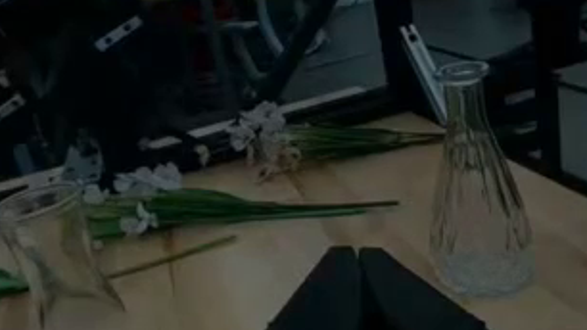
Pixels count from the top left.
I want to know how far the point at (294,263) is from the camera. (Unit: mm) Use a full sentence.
The z-distance from the camera to the point at (294,263) is 504 millimeters.
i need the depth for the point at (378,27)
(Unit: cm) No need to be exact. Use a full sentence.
The distance from the camera to the point at (378,27) is 79 centimeters.
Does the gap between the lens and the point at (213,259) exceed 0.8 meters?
nope
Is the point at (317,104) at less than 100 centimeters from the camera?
yep
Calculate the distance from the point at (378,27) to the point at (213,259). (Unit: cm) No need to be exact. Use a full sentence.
The 3D distance between the point at (378,27) and the point at (213,259) comes to 40 centimeters.
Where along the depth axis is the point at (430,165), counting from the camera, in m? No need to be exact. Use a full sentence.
From the lens, the point at (430,165) is about 0.63 meters away.
